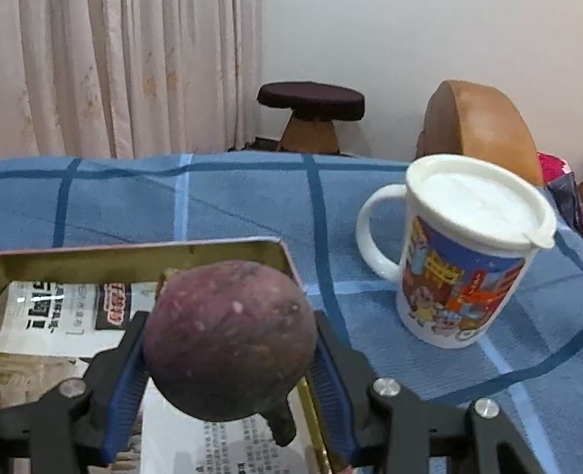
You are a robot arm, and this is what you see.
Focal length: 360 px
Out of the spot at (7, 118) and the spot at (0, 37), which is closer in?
spot at (0, 37)

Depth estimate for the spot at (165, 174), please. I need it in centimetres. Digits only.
27.1

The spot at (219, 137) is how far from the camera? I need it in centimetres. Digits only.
218.2

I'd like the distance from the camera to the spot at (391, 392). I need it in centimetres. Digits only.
7.9

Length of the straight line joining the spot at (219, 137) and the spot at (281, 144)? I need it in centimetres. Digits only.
41.9

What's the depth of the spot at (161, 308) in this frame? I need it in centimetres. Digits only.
9.0

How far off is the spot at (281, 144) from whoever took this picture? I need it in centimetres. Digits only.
208.5

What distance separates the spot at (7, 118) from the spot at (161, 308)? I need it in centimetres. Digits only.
127.7

